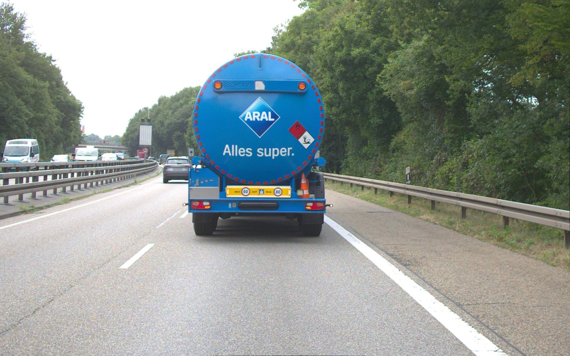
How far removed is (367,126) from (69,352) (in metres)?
59.1

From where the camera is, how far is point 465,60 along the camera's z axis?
3587 centimetres

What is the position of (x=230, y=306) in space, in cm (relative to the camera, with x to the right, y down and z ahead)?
(-54, 135, 1042)

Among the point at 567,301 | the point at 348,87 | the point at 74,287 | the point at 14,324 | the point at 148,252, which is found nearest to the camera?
the point at 14,324

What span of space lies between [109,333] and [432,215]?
18.4 m

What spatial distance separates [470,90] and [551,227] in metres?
22.6

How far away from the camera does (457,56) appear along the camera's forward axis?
119ft

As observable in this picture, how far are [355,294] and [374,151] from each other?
53734mm

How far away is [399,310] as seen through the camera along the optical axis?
1028 cm

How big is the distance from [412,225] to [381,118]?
33218 mm

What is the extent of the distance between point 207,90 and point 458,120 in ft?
79.8

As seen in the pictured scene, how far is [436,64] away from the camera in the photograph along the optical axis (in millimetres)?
40834

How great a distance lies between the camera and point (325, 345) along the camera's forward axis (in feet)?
27.5

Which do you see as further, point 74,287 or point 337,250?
point 337,250

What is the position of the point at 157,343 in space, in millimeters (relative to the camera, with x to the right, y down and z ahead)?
(-1026, 1379, 8320)

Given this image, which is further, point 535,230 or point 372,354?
point 535,230

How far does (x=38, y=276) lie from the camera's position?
41.7 feet

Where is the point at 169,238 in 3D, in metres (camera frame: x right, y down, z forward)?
(-2.08, 1.16, 18.63)

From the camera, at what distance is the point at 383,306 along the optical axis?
10.6 m

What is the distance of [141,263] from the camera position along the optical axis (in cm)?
1438

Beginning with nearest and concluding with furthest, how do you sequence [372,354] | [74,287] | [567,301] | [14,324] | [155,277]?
[372,354] < [14,324] < [567,301] < [74,287] < [155,277]

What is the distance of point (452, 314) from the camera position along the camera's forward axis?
32.9 ft

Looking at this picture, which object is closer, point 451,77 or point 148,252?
point 148,252
